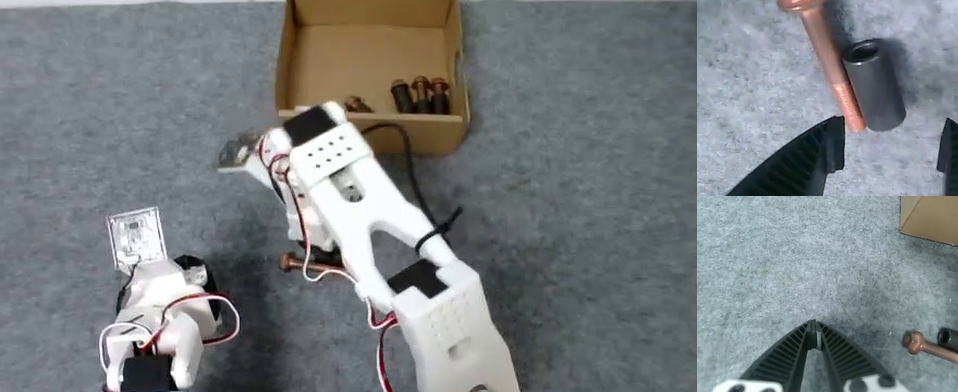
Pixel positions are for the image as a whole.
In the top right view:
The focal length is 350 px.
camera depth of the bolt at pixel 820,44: 5.1 inches.
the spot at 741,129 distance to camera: 7.2 inches.
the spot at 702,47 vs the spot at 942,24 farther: The spot at 702,47.
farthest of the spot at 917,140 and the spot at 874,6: The spot at 917,140.
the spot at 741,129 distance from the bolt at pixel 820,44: 2.9 inches.
